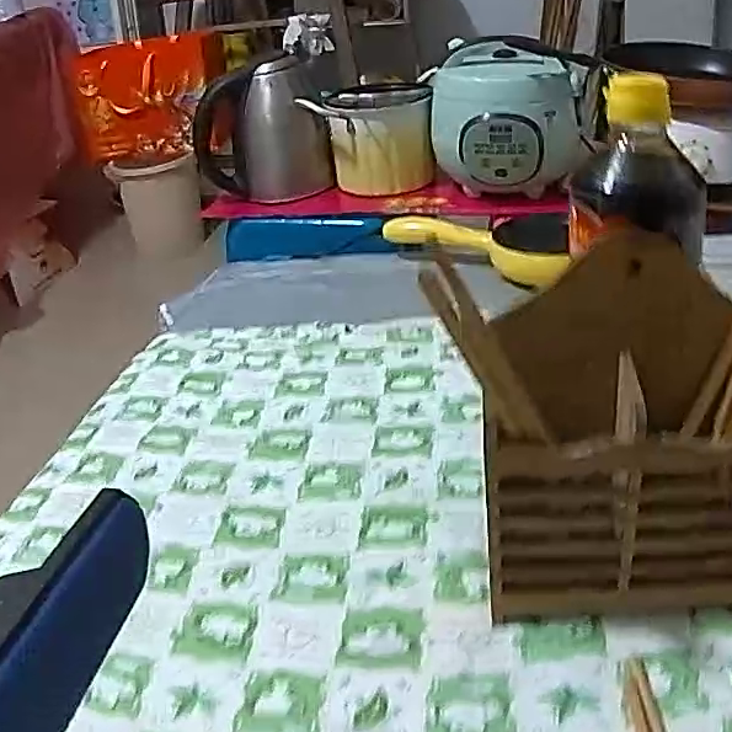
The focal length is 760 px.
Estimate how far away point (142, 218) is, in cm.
202.6
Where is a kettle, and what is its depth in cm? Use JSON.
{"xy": [282, 159], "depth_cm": 111.8}
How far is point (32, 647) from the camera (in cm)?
7.2
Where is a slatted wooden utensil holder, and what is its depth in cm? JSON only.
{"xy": [637, 409], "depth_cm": 33.3}
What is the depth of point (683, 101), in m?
0.96
